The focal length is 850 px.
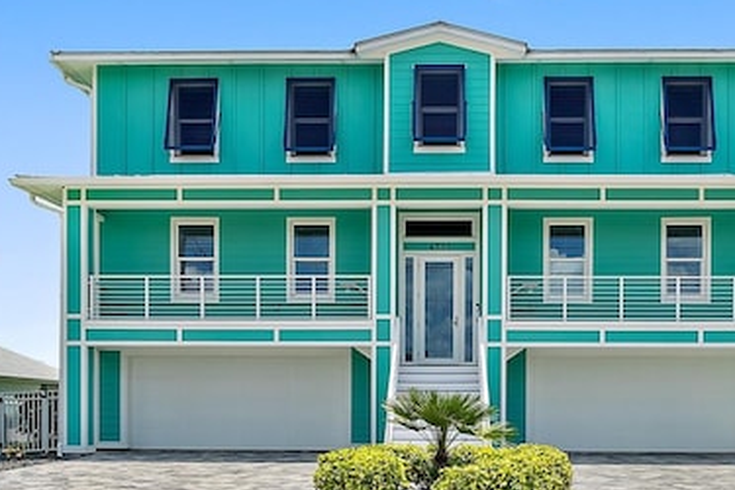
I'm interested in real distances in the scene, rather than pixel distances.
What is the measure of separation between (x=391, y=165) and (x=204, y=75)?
5.07 m

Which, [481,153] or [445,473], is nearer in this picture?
[445,473]

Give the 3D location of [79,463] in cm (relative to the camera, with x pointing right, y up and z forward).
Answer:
(-558, -426, 1710)

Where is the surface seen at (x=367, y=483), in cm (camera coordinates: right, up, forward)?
(1, -300, 1073)

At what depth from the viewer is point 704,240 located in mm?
18521

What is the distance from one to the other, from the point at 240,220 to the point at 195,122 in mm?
2667

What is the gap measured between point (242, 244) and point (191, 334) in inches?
96.9

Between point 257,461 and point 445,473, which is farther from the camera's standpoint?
point 257,461

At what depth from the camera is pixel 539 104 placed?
19.6m

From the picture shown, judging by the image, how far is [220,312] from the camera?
19289mm

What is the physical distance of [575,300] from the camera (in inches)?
721

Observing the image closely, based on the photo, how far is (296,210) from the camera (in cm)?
1931

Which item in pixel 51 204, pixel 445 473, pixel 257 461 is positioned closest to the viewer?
pixel 445 473

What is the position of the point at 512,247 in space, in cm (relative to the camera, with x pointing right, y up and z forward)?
(325, -6, 1893)

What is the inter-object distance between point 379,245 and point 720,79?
8910 millimetres

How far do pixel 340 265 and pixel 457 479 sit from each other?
9.47m

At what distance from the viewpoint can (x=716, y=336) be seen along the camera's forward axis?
17.2m

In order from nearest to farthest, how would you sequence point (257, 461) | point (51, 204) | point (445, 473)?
point (445, 473)
point (257, 461)
point (51, 204)

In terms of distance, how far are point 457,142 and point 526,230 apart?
8.17ft

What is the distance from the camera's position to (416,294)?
19110 mm

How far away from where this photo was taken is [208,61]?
20365 mm

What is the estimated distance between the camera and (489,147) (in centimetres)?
1894
